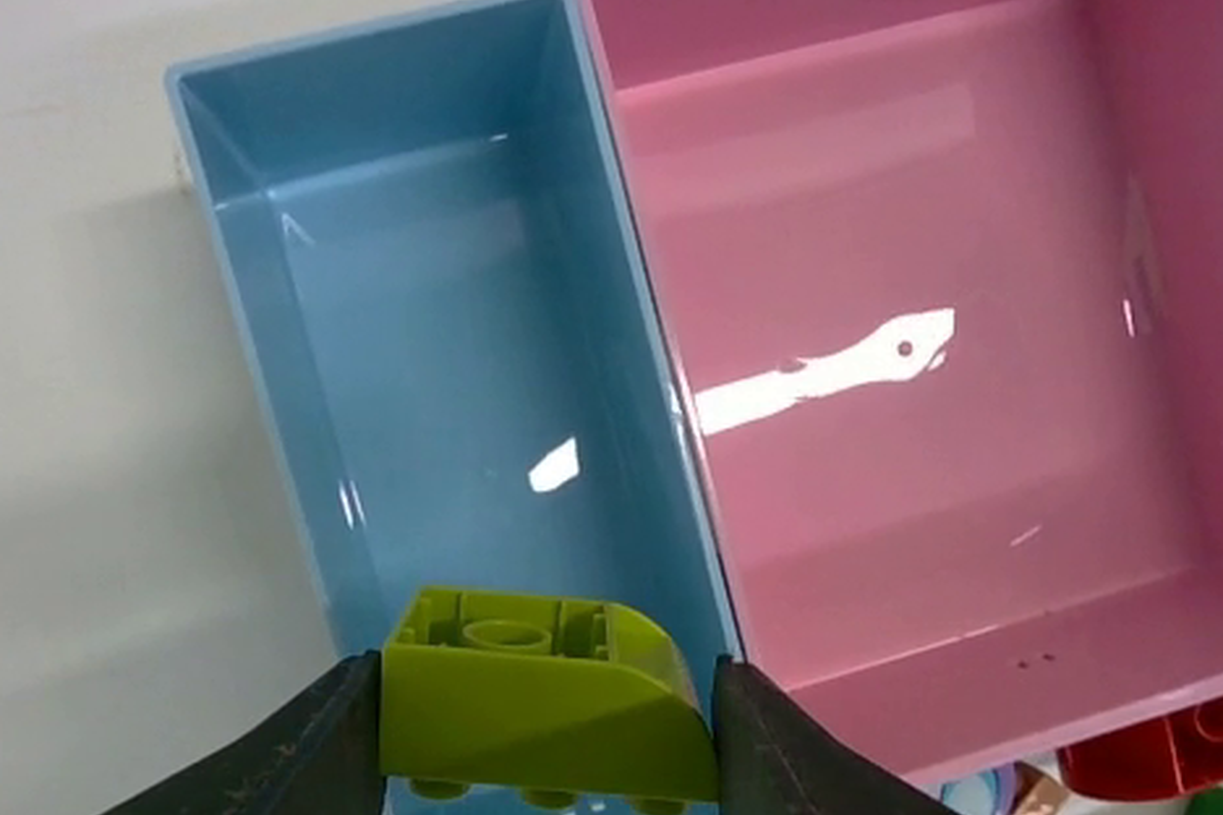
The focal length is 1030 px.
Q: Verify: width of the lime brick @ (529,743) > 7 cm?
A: no
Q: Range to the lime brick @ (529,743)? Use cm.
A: 13.5 cm
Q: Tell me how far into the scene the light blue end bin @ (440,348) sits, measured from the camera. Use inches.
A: 9.9 in
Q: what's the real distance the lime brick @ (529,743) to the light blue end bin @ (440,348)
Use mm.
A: 141 mm
